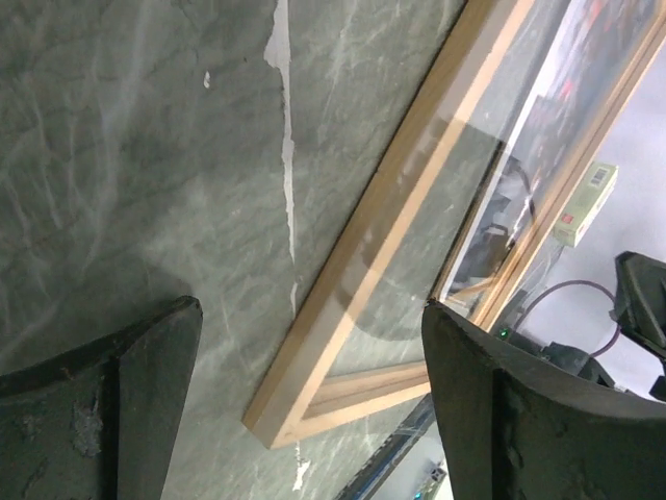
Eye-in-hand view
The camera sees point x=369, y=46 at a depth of 16.0 centimeters.
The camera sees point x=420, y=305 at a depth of 34.6 centimeters.
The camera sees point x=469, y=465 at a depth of 10.0 centimeters.
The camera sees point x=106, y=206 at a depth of 11.3 centimeters.
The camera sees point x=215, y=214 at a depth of 14.3 centimeters.
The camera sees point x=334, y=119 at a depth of 16.5 centimeters.
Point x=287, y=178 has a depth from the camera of 16.1 centimeters.
